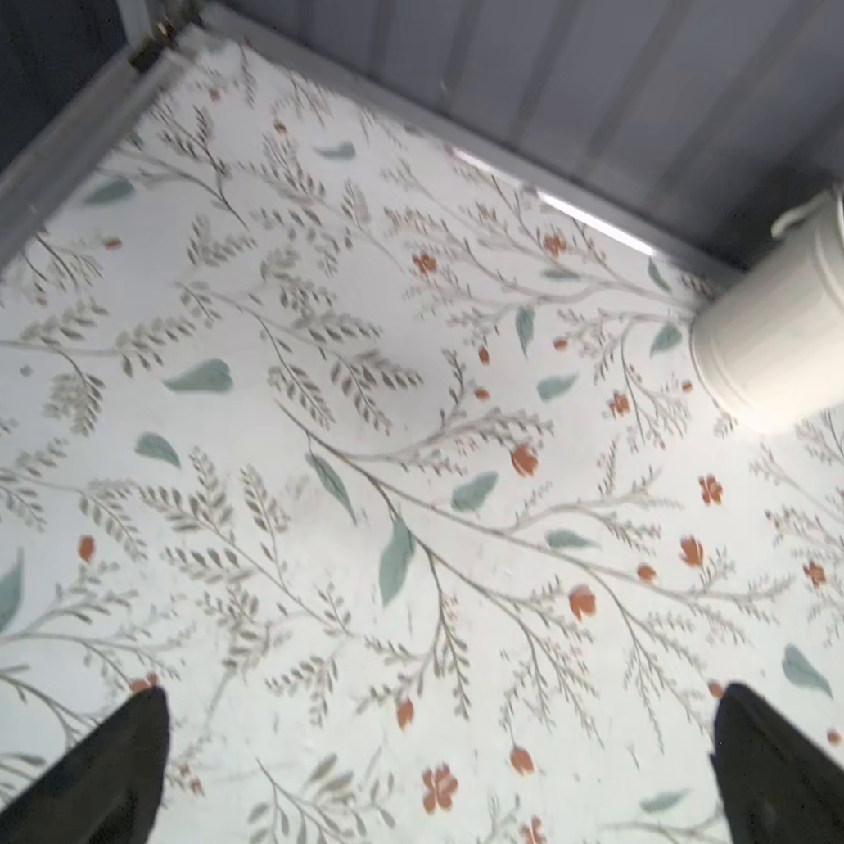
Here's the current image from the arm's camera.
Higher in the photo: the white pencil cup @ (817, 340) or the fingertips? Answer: The white pencil cup @ (817, 340)
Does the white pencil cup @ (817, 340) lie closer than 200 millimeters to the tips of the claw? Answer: No
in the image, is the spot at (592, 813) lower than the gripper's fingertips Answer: Yes
